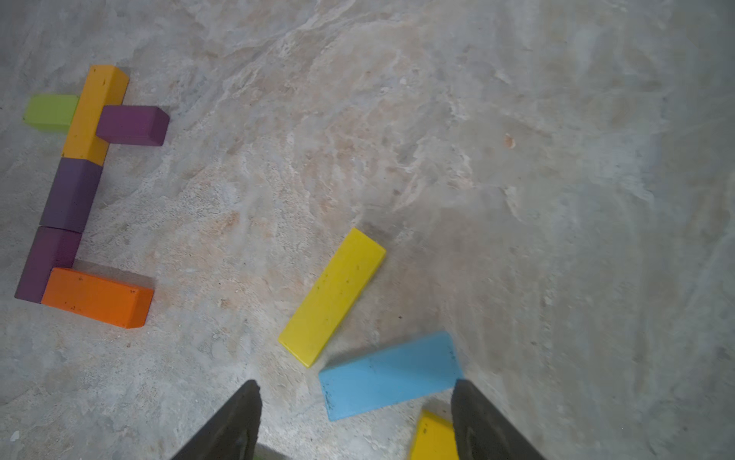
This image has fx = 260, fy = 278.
From the tips of the fingers, how far forward along the approach axis is the purple block at (134, 125)? 191 mm.
The orange block at (113, 302) vs the bright yellow block at (435, 444), closer to tool tip? The bright yellow block.
Checking alignment with the purple block at (134, 125): does the arm go left or right? Left.
Where does the purple block at (134, 125) lie vertically with respect to the gripper's line of approach, according to the wrist camera? Up 73 mm.
